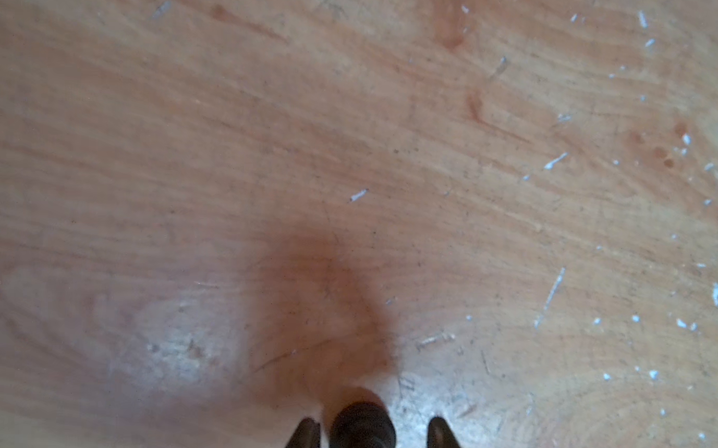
Question: So how far away from us is the spot at pixel (531, 48) in this picture? Answer in cm. No need to be exact.
Answer: 11

Question: So how far away from us is the spot at pixel (654, 248) in this picture? Answer in cm. No need to be exact.
Answer: 12

Question: So how far away from us is the spot at pixel (450, 261) in this picture? Answer in cm. No need to be exact.
Answer: 11

Question: So how far away from us is the spot at pixel (229, 315) in this picture? Answer in cm. No need to be exact.
Answer: 10

